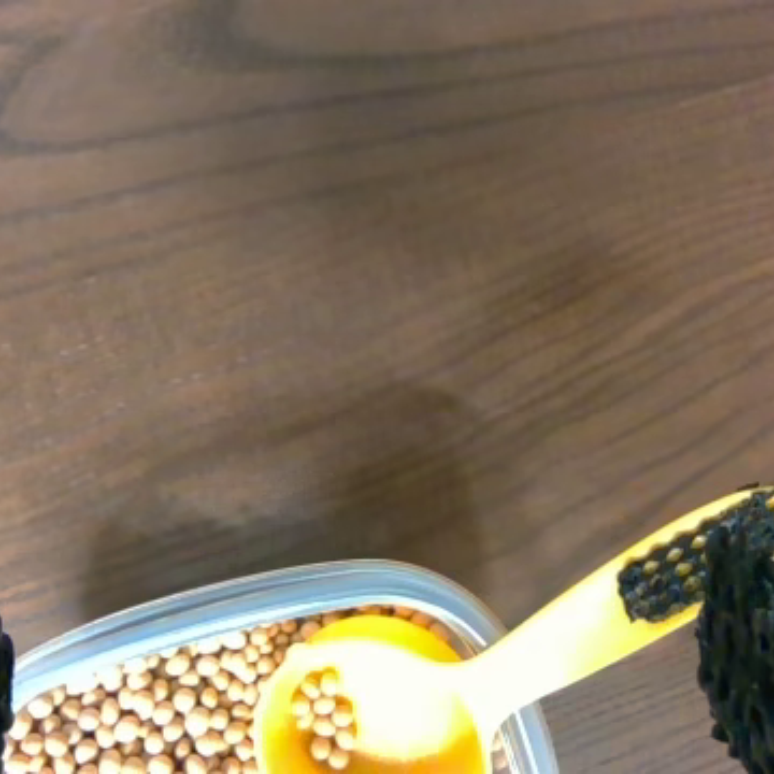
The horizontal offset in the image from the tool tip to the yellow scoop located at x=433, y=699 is 3 cm right.
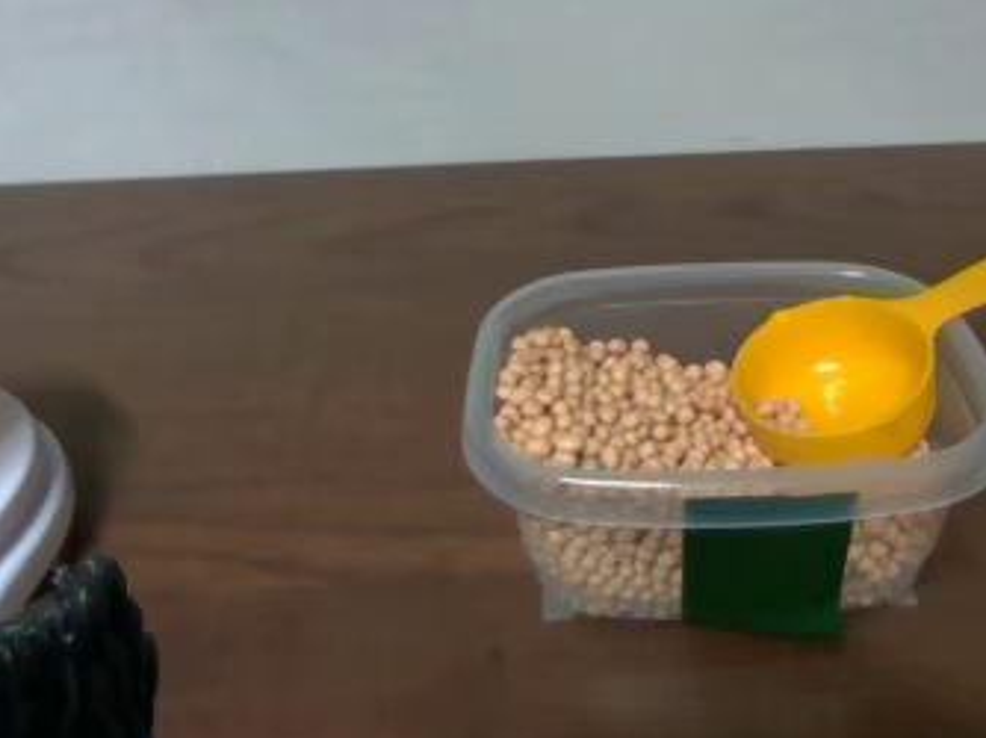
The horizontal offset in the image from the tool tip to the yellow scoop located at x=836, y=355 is 8 cm right.
